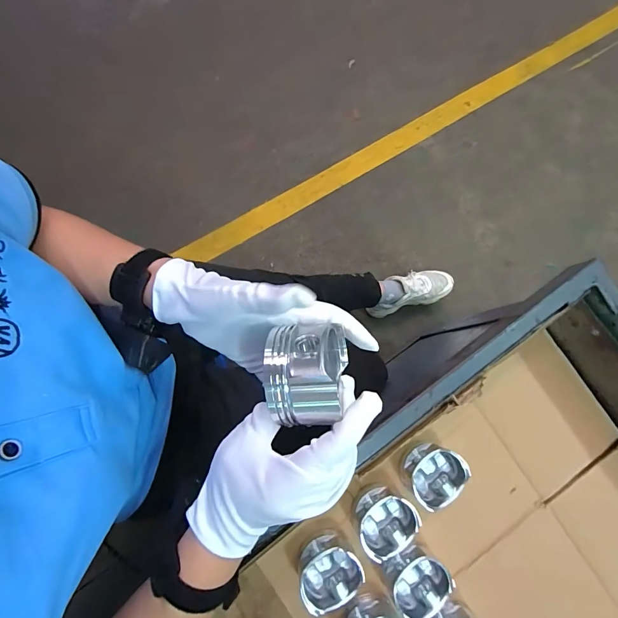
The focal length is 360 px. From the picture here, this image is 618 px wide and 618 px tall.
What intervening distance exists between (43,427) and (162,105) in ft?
3.852

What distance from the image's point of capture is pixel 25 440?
0.707ft

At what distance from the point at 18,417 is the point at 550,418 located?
61.0 centimetres

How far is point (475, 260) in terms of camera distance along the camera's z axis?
1142mm

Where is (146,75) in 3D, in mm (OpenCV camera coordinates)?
(-488, -700, 1068)

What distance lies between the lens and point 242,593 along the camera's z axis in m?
0.570

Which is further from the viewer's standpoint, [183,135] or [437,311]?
[183,135]

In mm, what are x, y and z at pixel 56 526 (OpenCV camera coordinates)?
(-162, 139, 228)

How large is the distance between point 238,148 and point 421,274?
2.409ft

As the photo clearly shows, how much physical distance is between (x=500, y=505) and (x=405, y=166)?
104.5 cm

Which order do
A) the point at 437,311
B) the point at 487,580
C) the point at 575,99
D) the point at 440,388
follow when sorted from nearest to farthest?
the point at 440,388
the point at 487,580
the point at 437,311
the point at 575,99

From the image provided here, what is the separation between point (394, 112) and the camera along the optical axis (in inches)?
47.63

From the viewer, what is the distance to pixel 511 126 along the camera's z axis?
4.009 ft

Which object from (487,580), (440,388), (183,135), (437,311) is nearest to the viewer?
(440,388)

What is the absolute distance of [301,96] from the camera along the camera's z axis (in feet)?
3.760

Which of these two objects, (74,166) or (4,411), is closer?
(4,411)

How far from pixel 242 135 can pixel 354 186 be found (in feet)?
1.336

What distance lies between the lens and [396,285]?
989 millimetres

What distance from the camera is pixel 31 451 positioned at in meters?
0.218

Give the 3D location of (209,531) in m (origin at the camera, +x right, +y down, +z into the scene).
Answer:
(-0.076, 0.170, 0.272)

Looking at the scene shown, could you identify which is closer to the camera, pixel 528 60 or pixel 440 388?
pixel 440 388

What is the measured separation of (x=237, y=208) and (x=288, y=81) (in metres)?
0.433

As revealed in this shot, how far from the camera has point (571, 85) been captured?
1289 mm
